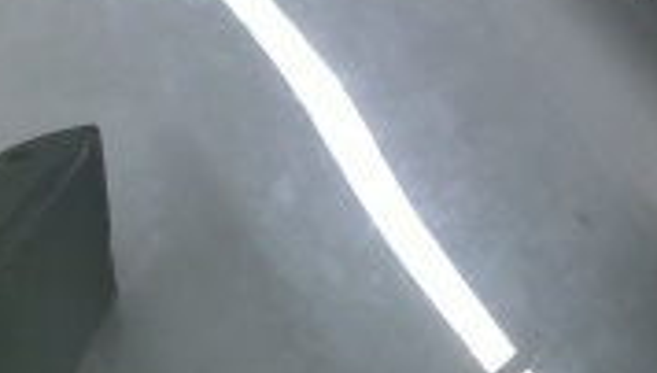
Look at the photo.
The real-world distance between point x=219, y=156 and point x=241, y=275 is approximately 2 centimetres.
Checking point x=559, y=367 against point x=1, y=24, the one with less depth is point x=559, y=367.
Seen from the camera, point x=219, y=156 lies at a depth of 11 centimetres.
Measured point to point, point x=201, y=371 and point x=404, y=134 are 4 centimetres apart.
